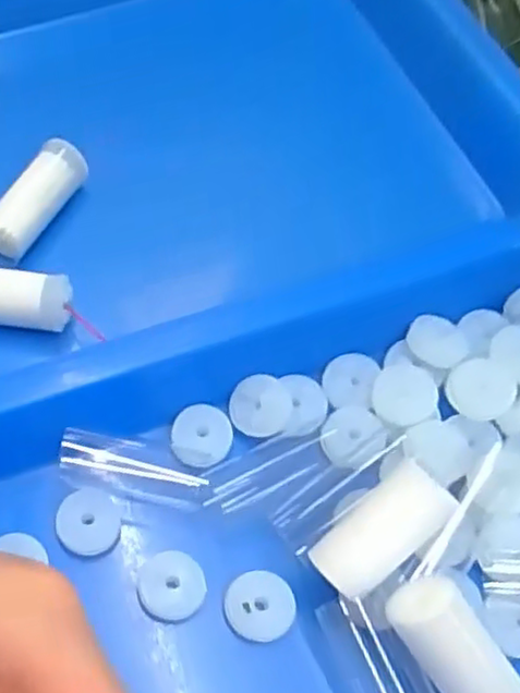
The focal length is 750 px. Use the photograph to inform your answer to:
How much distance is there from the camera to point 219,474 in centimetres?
25.2

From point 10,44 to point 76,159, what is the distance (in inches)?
4.23

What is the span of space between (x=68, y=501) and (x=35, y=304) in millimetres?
77

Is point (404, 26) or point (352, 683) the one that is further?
point (404, 26)

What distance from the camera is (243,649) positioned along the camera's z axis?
0.228m

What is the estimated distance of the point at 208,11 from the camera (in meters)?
0.402

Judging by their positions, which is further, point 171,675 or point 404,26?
point 404,26

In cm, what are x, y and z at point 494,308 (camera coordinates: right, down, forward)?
(8.2, -1.1, 30.0)

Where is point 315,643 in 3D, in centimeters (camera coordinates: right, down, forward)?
(1.6, 9.2, 22.8)

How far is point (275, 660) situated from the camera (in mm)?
227

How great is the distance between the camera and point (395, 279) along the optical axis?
0.907 ft

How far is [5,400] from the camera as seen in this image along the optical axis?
0.754ft

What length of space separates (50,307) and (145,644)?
0.406 feet

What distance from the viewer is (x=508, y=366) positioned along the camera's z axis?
278 mm

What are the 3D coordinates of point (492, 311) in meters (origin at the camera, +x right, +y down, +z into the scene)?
(0.081, -0.010, 0.299)

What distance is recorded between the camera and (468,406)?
0.274 m

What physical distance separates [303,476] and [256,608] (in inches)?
2.00

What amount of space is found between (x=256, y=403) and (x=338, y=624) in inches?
3.01

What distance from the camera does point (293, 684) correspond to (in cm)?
22.6

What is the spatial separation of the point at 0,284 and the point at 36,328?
0.067 feet
